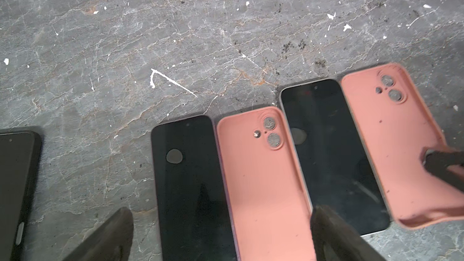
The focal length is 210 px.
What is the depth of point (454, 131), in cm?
22.2
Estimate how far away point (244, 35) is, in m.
0.272
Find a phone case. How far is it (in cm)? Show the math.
Pixel: (398, 127)
Edges: (374, 166), (441, 130)
Size in the image = √((441 − 374)² + (166 − 130)²) = 76 px
Real size ≈ 8.3 cm
Depth = focal length × real size / size in the image = 210 × 8.3 / 76 = 22.9 cm
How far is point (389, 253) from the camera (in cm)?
19.1
